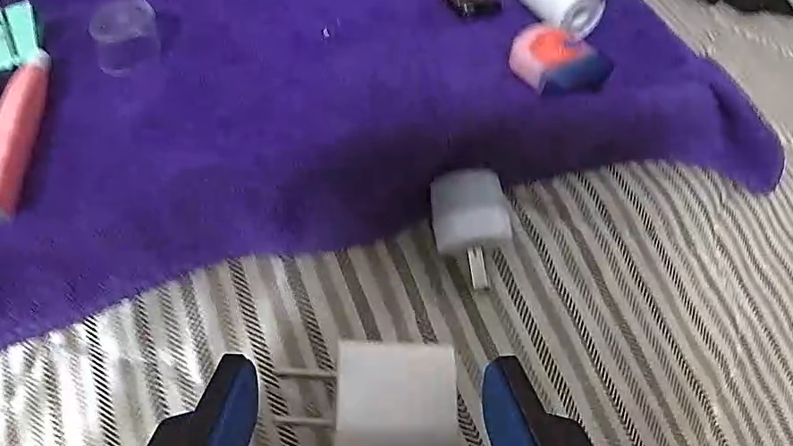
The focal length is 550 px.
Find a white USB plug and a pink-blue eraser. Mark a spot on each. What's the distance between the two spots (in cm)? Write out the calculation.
White USB plug: at (468, 221), depth ≈ 15.5 cm
Pink-blue eraser: at (558, 59), depth ≈ 19.4 cm
Difference across the image ≈ 7.6 cm
Depth difference = 19.4 − 15.5 = 3.9 cm
Total distance = √(difference across the image² + depth difference²) = √(7.6² + 3.9²) = 8.5 cm
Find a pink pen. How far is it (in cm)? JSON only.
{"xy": [8, 143], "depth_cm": 15.4}
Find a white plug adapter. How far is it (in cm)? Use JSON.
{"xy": [393, 398], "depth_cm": 11.9}
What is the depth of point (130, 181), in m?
0.168
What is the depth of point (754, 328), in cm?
16.8
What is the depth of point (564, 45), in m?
0.198
